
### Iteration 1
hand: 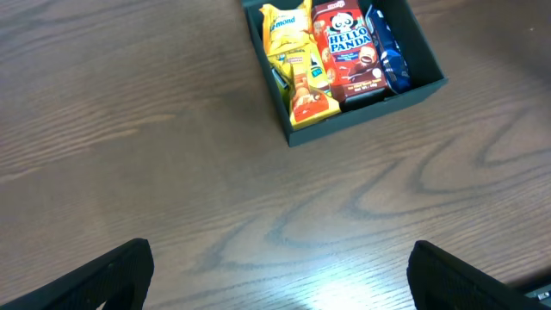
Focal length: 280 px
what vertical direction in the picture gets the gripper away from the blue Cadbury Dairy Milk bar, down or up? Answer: Down
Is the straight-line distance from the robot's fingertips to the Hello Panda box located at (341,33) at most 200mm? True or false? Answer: False
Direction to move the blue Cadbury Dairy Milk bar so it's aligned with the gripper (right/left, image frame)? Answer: Left

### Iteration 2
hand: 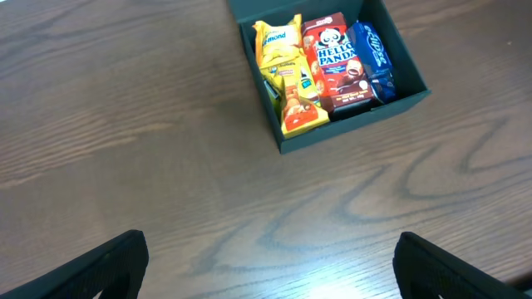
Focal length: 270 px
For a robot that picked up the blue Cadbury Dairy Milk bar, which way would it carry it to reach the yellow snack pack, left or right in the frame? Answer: Left
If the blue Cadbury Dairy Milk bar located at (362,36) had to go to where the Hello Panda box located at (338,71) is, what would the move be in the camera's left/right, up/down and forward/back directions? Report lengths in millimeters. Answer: Left 33mm; down 48mm; forward 5mm
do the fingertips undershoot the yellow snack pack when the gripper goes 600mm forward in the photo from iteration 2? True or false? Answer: False
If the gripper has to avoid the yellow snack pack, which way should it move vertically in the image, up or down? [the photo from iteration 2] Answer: Down
